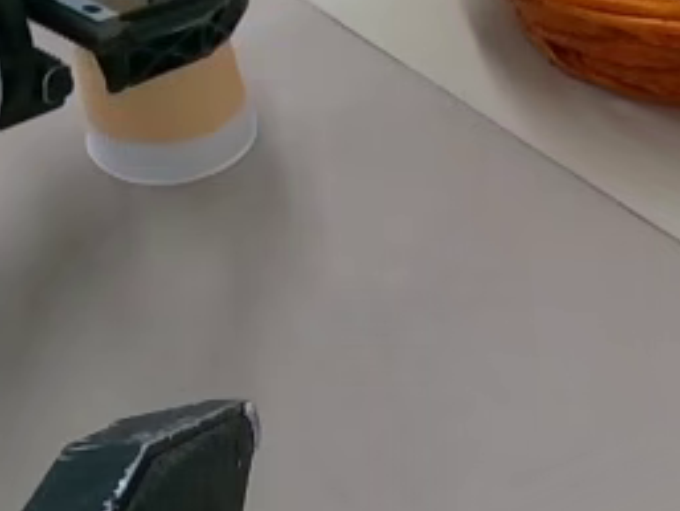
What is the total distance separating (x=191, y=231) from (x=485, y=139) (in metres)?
0.131

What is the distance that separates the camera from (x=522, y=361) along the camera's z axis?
0.360 m

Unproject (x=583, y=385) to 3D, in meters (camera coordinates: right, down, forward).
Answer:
(0.084, 0.044, 0.350)

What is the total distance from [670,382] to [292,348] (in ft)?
0.432

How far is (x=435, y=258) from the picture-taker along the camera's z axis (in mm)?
402

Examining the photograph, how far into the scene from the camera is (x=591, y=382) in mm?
351

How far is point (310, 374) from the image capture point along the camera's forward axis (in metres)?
0.360

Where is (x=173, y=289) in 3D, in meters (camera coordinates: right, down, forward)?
(-0.058, 0.013, 0.393)

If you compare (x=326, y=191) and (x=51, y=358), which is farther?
(x=326, y=191)

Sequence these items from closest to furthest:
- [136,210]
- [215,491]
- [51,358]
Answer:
[215,491] < [51,358] < [136,210]

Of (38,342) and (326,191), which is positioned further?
(326,191)

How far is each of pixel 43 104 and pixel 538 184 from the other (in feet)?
0.620

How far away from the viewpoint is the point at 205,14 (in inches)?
15.08

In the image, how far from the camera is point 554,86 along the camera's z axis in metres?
0.483

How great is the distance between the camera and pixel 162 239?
41.4cm

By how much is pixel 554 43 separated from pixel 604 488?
0.242 m

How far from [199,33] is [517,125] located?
14.9cm

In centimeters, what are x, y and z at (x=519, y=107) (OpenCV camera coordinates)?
(8.2, -6.6, 47.2)

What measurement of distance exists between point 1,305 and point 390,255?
13.9cm

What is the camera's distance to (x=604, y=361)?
0.358 meters

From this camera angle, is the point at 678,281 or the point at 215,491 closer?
the point at 215,491

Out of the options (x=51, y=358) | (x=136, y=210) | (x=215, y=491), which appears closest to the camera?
(x=215, y=491)

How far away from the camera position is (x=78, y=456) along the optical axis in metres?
0.077
